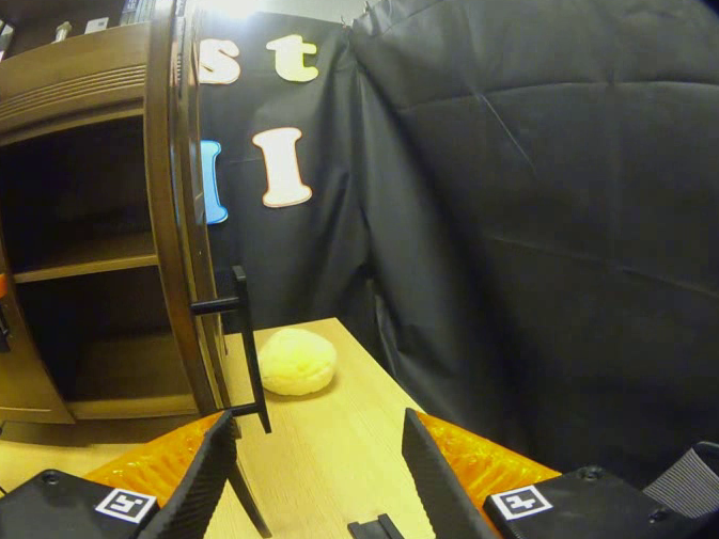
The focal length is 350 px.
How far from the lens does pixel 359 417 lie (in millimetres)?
624

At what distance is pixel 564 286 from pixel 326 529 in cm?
75.3

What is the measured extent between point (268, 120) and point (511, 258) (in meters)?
0.93

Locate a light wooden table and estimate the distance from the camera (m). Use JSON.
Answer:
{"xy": [338, 457], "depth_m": 0.509}

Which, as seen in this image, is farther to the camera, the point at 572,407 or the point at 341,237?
the point at 341,237

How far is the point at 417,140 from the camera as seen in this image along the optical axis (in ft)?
3.34

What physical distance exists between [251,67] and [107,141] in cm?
67.2

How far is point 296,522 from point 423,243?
38.17 inches

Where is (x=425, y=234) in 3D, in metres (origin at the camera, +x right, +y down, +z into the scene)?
(0.222, -0.132, 1.112)

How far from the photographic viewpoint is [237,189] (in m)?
1.04

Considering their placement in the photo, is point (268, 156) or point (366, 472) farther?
point (268, 156)

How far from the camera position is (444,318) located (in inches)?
43.63

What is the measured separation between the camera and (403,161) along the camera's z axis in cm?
112.5

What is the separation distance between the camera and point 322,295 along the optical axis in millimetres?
1285

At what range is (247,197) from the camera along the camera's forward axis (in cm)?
106.6

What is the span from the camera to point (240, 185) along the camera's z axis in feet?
3.43

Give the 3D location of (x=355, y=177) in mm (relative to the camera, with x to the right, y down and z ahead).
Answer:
(-11, -407, 1290)

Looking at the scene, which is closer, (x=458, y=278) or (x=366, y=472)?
(x=366, y=472)
